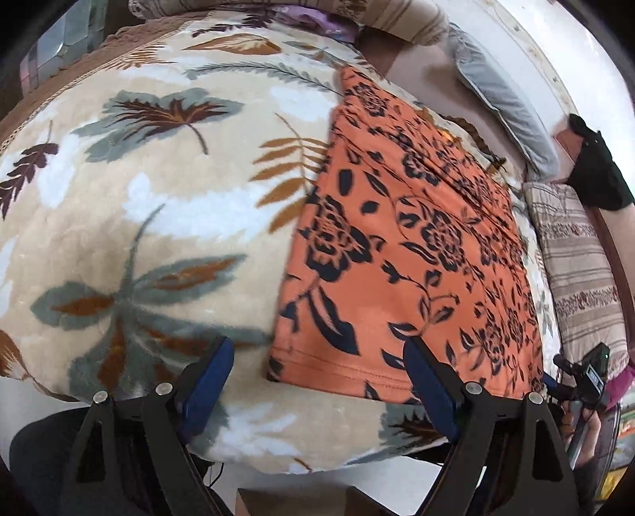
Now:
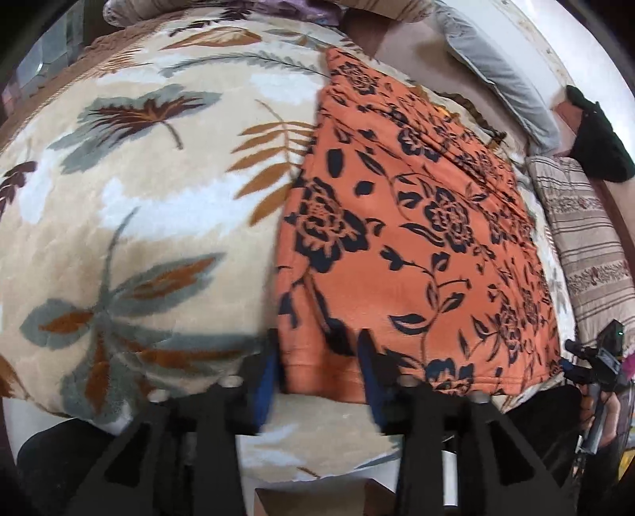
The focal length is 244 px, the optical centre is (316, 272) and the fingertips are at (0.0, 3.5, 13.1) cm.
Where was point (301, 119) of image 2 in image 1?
[316, 137]
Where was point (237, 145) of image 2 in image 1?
[258, 156]
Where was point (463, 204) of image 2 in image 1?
[458, 227]
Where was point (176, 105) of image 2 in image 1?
[201, 110]
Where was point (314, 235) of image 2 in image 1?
[323, 250]
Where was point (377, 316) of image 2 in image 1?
[376, 322]
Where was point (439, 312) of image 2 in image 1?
[429, 323]
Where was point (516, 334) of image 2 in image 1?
[500, 349]
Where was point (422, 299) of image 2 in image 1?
[415, 310]
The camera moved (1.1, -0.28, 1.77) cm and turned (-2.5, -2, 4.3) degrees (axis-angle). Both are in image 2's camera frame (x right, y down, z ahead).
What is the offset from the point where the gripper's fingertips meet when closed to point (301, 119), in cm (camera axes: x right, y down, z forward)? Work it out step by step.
In image 1: (316, 137)
Lens distortion: significant, but it mostly cancels in the depth
With the camera's turn undone = (316, 137) rotated by (2.5, 2, -4.3) degrees = (314, 123)
Disparity in x = 314 - 301 = 13 px
Pixels from centre = 314 - 316 = -2 px
Depth = (focal length * move right - pixels from centre * move ahead) / disparity = (244 * 1.1 - (-2) * 1.77) / 13 = (268.4 - (-3.54)) / 13 = 271.94 / 13 = 20.9 cm
Right of the camera: about -1.5 cm
Down from the camera: about -15.3 cm
Offset = (right, down, depth) - fingertips = (-1.5, -15.3, 20.9) - (0.0, 3.5, 13.1) = (-1.5, -18.8, 7.8) cm
Would closing now pinch that exact spot? no
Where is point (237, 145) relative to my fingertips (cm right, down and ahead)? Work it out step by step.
In image 1: (258, 156)
Lens distortion: too large to triangulate
Depth: about 15.6 cm
Right of the camera: about -5.8 cm
Down from the camera: about -9.4 cm
Offset = (right, down, depth) - fingertips = (-5.8, -9.4, 15.6) - (0.0, 3.5, 13.1) = (-5.8, -12.9, 2.5) cm
Would closing now pinch that exact spot? no
